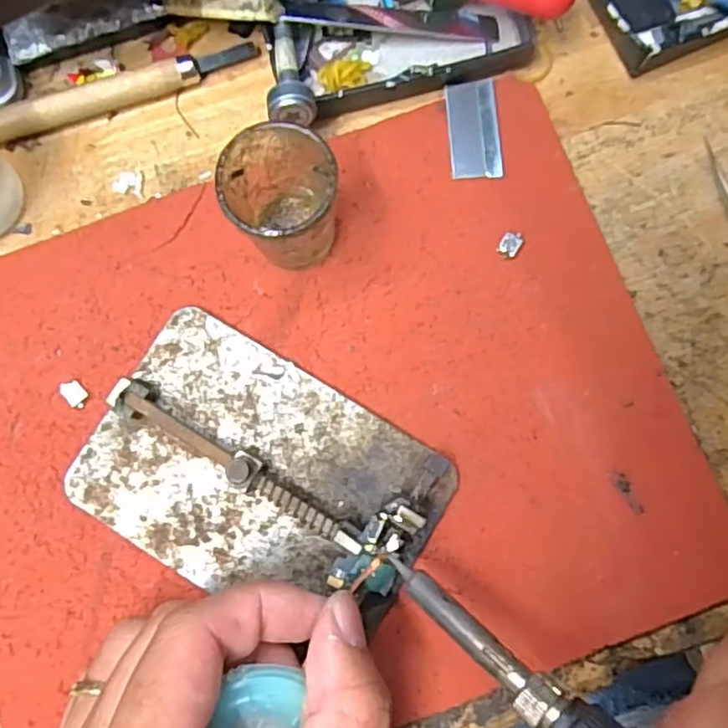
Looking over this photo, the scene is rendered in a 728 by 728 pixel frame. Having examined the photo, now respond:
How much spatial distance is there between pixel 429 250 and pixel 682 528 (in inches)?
5.15

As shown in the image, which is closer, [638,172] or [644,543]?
[644,543]

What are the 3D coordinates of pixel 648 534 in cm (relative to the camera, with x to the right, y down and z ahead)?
(9.7, 5.8, 22.1)

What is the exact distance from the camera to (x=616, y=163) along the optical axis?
0.814 ft

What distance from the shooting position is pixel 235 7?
9.10 inches

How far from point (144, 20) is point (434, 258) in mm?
140

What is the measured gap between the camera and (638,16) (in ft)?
0.819

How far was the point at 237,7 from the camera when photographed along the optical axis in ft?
0.760

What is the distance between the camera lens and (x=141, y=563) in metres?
0.224

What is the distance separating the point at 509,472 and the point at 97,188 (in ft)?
0.615

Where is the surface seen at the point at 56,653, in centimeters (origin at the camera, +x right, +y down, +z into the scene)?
(-10.4, 9.8, 21.9)

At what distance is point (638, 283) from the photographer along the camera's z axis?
0.241 m

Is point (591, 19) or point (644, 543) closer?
point (644, 543)

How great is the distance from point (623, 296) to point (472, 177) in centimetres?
7.1

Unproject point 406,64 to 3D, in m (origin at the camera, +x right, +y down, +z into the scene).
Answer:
(0.016, -0.117, 0.251)

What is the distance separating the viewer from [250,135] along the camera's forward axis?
0.198 meters

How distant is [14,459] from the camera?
23.0 centimetres

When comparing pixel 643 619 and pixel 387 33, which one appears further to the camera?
pixel 387 33

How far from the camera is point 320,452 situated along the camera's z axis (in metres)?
0.225

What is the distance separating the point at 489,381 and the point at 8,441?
173mm

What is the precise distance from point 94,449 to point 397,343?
4.46 inches
